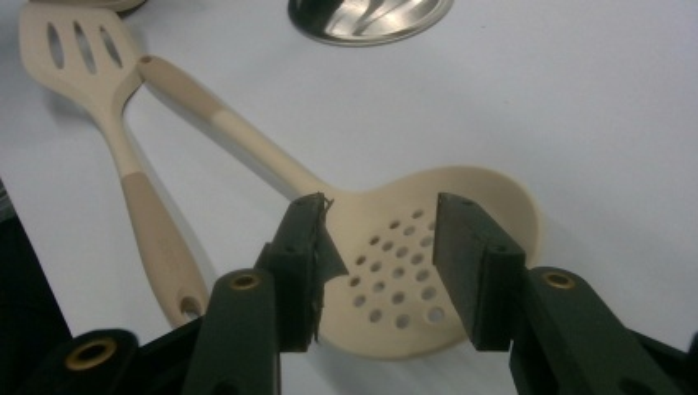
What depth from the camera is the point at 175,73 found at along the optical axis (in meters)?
0.270

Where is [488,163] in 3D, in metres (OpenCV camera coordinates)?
(0.083, -0.020, 0.212)

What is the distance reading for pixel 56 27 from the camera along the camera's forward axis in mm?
270

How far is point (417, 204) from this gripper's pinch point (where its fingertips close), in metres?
0.078

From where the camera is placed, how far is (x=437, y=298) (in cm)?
12.7

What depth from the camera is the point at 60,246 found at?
219 millimetres

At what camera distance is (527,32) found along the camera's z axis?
271 mm

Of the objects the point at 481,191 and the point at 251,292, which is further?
the point at 481,191

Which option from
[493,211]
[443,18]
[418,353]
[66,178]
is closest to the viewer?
[418,353]

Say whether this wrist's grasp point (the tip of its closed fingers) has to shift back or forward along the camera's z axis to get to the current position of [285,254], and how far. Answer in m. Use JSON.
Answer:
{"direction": "back", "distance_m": 0.037}

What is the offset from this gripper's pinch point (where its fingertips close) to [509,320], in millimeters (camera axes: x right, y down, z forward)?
(25, 20, -37)

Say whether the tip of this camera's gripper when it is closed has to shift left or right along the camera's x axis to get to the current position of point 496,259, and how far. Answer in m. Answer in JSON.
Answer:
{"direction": "right", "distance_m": 0.022}

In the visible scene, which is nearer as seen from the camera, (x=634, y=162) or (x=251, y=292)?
(x=251, y=292)

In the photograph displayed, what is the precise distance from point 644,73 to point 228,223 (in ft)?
0.936

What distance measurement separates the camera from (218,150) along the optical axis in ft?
0.801

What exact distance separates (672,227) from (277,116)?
0.238 meters

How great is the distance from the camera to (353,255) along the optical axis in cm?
17.7

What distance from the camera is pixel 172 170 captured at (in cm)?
24.0

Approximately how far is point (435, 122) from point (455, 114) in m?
0.015

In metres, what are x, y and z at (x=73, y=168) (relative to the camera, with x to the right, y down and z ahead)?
(-0.196, -0.020, 0.253)

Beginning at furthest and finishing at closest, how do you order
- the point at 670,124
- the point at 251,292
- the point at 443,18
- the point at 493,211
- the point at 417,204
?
the point at 443,18
the point at 670,124
the point at 417,204
the point at 493,211
the point at 251,292

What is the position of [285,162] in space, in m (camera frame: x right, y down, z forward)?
(-0.039, -0.022, 0.223)

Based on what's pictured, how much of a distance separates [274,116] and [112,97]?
4.80 inches

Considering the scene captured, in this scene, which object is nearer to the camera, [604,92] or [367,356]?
[367,356]

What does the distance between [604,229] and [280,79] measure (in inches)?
9.14

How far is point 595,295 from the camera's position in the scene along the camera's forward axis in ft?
0.214

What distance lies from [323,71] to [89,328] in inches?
8.72
